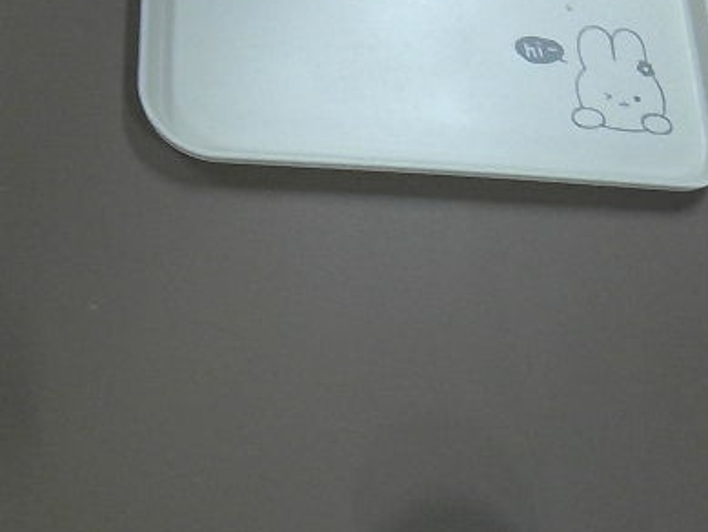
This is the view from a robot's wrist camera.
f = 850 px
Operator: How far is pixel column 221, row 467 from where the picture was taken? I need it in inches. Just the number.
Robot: 10.5
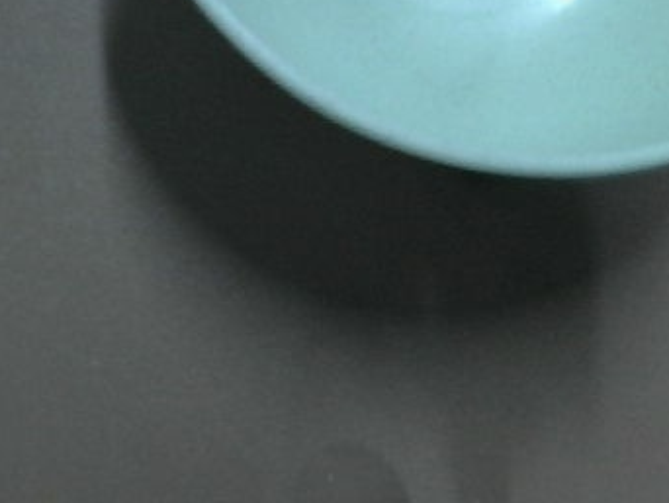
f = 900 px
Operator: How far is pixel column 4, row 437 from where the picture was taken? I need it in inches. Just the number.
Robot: 6.9
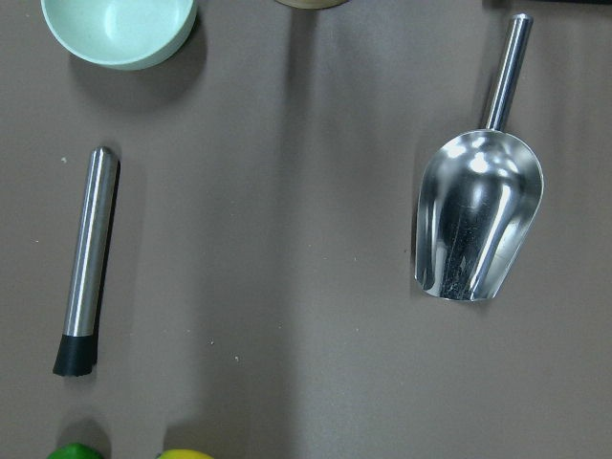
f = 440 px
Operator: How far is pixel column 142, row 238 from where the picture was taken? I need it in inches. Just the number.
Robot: 16.3
